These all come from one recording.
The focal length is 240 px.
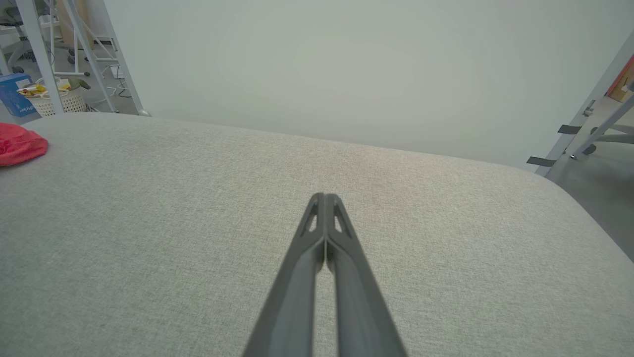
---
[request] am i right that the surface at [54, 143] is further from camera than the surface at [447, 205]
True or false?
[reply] true
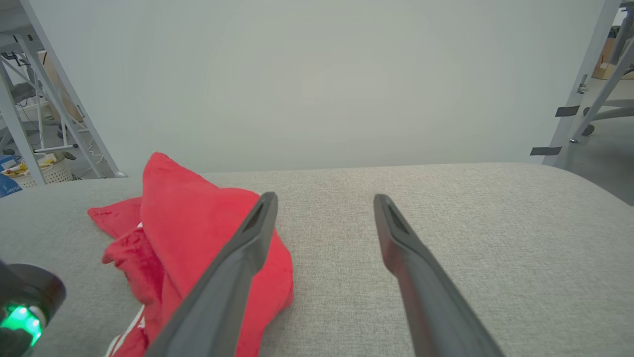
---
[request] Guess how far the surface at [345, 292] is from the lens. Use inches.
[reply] 7.9 in
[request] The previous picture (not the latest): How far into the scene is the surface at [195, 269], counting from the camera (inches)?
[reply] 9.1 in
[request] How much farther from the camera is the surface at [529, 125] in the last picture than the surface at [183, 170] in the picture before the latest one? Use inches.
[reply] 7.0 in
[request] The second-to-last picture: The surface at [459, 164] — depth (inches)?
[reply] 16.9 in
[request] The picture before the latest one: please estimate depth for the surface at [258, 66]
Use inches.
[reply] 24.4 in
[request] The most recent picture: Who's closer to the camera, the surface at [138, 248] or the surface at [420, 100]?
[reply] the surface at [138, 248]
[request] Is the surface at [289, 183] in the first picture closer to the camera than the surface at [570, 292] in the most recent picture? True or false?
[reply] false
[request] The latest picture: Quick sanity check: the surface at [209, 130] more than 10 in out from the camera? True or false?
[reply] true
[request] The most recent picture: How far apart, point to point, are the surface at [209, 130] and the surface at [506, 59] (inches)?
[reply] 26.8 in
